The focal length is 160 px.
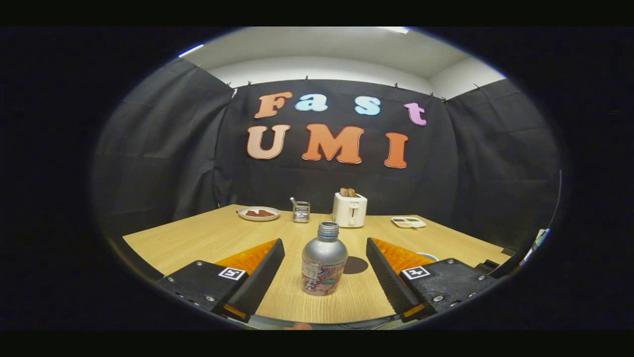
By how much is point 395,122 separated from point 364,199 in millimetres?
588

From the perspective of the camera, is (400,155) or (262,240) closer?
(262,240)

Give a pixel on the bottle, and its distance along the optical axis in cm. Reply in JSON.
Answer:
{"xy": [324, 260], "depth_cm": 19.7}

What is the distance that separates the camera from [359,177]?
0.840m

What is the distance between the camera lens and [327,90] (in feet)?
2.733

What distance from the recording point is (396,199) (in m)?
0.830

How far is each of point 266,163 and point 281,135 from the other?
19.8cm

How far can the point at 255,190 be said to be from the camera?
0.888 metres

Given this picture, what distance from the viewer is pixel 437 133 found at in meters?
0.796

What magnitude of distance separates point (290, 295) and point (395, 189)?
2.613 ft

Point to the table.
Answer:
(198, 238)

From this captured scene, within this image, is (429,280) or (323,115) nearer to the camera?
(429,280)

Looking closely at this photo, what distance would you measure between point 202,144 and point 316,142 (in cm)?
69.4

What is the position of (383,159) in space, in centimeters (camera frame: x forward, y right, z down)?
(82.7, 35.0, -15.7)

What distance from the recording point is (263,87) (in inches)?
33.77

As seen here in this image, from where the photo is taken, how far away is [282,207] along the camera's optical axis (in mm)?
881

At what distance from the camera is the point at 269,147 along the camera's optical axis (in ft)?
2.849

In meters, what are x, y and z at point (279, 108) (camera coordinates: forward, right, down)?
(0.856, -0.243, -0.530)
